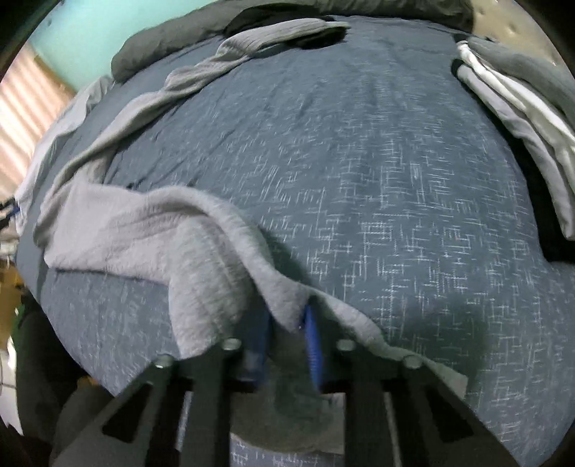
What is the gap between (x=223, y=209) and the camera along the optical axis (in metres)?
0.139

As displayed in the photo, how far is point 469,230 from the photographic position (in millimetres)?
130

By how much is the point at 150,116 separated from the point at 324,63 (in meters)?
0.336

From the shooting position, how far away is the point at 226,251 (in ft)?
0.436

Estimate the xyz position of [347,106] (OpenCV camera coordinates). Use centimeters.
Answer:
(7.0, -16.1, 21.5)

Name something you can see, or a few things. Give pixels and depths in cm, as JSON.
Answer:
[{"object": "grey fabric", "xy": [201, 247], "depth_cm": 13.2}]

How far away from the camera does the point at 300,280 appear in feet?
0.492

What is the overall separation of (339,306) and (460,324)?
0.295 feet

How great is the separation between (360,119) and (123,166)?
1.296 ft

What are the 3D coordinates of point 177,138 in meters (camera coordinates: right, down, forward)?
(-0.171, -0.166, 0.283)

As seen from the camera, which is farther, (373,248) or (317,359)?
(373,248)

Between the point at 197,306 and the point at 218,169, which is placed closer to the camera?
the point at 197,306

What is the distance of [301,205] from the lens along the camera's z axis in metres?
0.175

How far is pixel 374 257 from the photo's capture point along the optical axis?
0.144m

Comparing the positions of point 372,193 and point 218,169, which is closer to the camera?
point 372,193

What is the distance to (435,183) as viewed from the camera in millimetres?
153

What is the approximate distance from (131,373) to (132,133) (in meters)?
0.438

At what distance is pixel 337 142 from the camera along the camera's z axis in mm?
194
